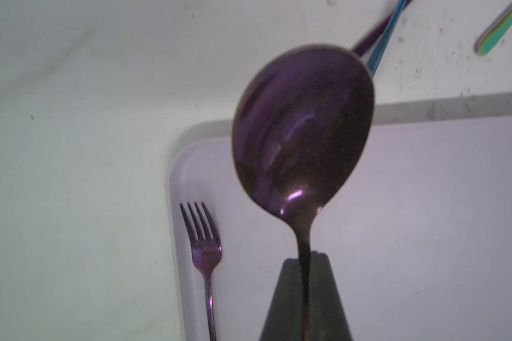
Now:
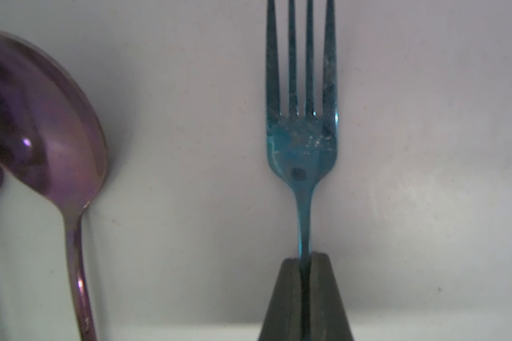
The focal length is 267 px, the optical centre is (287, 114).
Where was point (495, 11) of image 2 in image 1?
[416, 176]
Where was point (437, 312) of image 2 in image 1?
[406, 300]
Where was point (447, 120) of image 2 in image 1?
[402, 219]
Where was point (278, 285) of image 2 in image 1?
on the gripper
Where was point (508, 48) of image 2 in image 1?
[423, 189]
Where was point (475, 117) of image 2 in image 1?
[413, 217]
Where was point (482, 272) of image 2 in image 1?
[424, 281]
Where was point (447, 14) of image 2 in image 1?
[398, 178]
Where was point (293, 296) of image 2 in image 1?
on the gripper
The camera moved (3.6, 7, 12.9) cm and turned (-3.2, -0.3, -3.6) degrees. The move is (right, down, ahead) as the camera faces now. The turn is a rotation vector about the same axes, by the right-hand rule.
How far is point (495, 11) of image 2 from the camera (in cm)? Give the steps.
Match in image 1: (416, 176)
Lens distortion: small, but non-square pixels can throw off triangulation
Depth by eye: about 8.1 cm
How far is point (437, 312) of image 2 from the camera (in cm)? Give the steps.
Match in image 1: (406, 300)
Lens distortion: small, but non-square pixels can throw off triangulation
Depth by eye: about 9.6 cm
